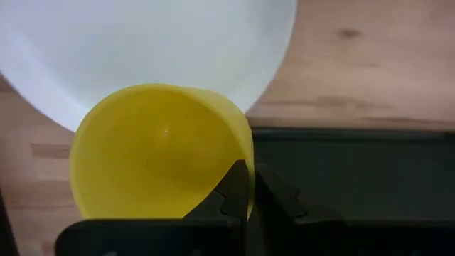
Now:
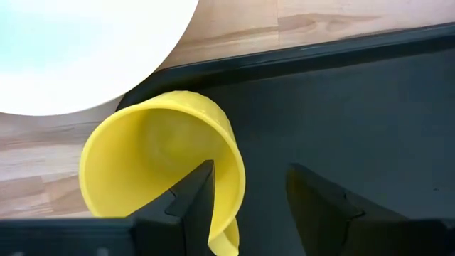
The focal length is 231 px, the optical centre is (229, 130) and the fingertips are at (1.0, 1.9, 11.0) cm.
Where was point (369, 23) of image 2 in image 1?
[383, 111]
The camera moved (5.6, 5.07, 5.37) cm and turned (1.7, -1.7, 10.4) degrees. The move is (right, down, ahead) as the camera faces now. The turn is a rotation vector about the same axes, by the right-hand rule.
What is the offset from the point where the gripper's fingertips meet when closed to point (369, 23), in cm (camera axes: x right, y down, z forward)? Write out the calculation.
Match in image 1: (383, 111)
Lens distortion: small
With the camera's turn undone = (383, 111) rotated by (-1.7, 1.7, -10.4) degrees = (387, 89)
Disparity in y = 89 - 23 = 66 px
Pixels from centre = 89 - 130 = -41 px
Depth = (focal length * move down - pixels from centre * move ahead) / disparity = (231 * 5.07 - (-41) * 5.37) / 66 = (1171.17 - (-220.17)) / 66 = 1391.34 / 66 = 21.1 cm
Right of the camera: about 12.9 cm
Down from the camera: about -9.9 cm
From the fingertips = (right, down, depth) - fingertips = (12.9, -9.9, 21.1) - (1.0, 1.9, 11.0) = (11.9, -11.8, 10.1) cm
Between the fingers? no
